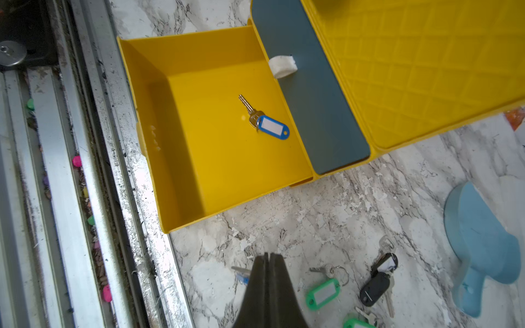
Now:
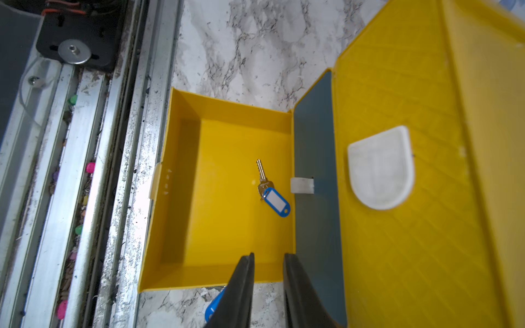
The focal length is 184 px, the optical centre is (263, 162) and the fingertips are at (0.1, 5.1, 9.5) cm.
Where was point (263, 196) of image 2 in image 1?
[258, 126]
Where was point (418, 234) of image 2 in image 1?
out of view
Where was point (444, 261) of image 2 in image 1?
out of view
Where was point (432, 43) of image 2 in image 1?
out of view
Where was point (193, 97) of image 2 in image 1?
[144, 43]
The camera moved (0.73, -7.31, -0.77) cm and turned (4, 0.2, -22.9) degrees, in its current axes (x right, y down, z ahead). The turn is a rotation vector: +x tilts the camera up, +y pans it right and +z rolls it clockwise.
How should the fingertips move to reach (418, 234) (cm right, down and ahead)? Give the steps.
Match in image 1: out of view, so can't triangulate
Depth ~ 8.4 cm
Right of the camera ~ 7.1 cm
Down from the camera ~ 3.1 cm
Offset = (right, down, depth) - fingertips = (7.1, 3.1, 8.4) - (0.1, 5.1, 9.5) = (7.0, -2.0, -1.1) cm
Is that point where the fingertips would close? no
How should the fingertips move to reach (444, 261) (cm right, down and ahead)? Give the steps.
Match in image 1: out of view, so can't triangulate
Depth ~ 7.6 cm
Right of the camera ~ 7.5 cm
Down from the camera ~ 3.8 cm
Offset = (right, down, depth) - fingertips = (7.5, 3.8, 7.6) - (0.1, 5.1, 9.5) = (7.4, -1.3, -1.9) cm
Is that point where the fingertips would close? no
